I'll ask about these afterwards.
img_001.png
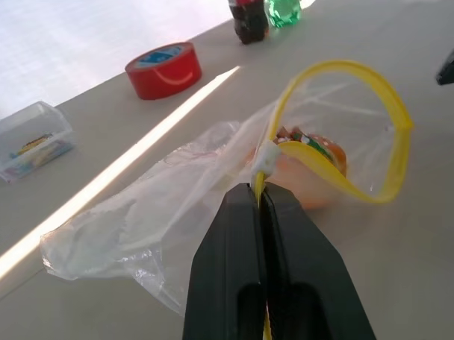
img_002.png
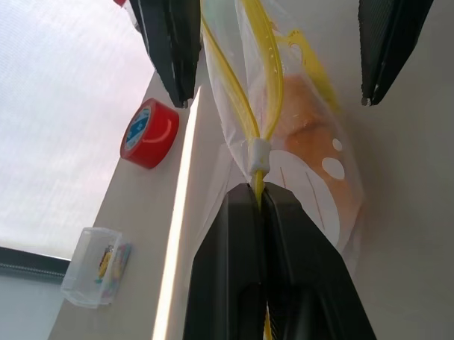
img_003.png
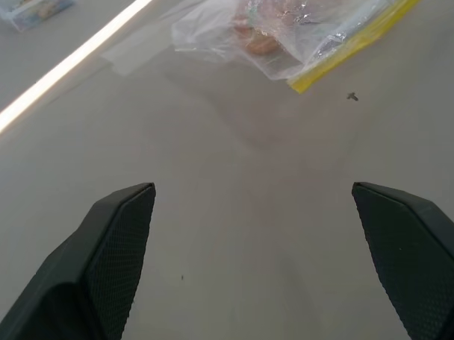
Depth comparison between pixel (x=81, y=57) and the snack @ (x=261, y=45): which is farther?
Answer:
Pixel (x=81, y=57).
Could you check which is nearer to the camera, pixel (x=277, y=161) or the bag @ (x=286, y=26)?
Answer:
Pixel (x=277, y=161).
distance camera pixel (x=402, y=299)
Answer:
3.0 in.
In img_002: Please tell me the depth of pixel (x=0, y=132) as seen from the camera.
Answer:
26.7 in.
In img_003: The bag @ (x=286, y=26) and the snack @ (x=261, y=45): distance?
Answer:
1.3 in.
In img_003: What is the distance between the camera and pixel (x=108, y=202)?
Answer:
3.0 in.
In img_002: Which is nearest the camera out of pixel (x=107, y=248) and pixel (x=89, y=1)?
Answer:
Pixel (x=107, y=248).
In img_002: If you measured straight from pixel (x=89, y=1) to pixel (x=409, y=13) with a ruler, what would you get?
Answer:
36.8 in.
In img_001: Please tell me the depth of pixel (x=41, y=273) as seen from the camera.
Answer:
8.6 in.
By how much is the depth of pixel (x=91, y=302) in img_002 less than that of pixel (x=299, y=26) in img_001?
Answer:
6.3 in.
